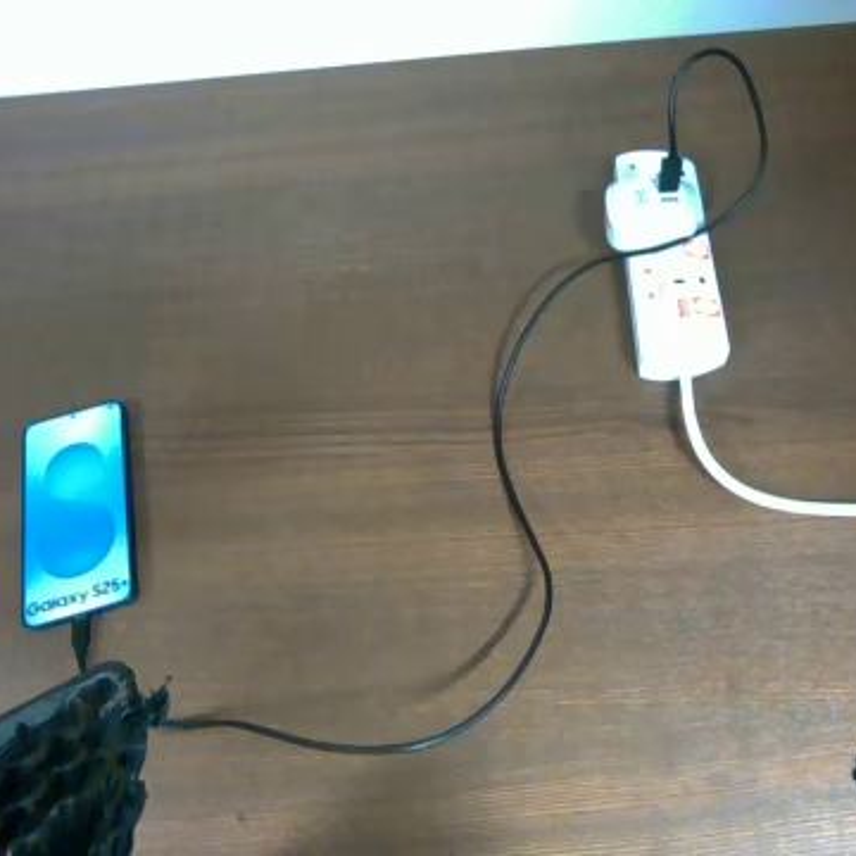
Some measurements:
1. relative to the phone at x=79, y=510, is the white adapter at x=671, y=277 left or right in the picture?
right
2. Based on the photo, is the phone at x=79, y=510 narrow enough to grip with fingers that open to 100 mm?
yes
3. If the robot picked up the phone at x=79, y=510 and carried it over to the white adapter at x=671, y=277, would it move up or down in the image?
up
